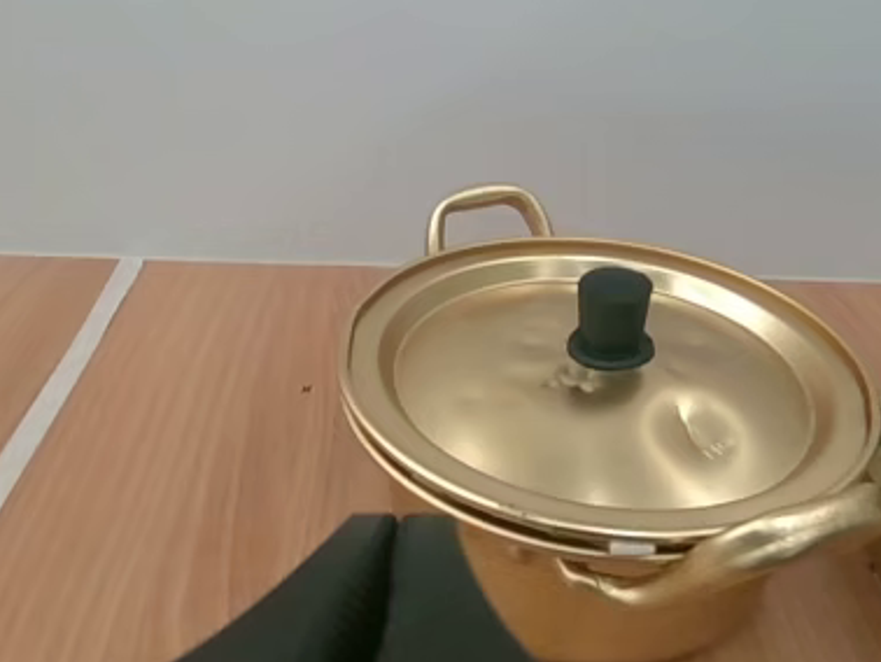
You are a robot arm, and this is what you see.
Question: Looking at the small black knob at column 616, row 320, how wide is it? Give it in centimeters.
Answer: 2.1 centimeters

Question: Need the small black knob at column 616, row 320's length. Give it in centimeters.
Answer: 3.2 centimeters

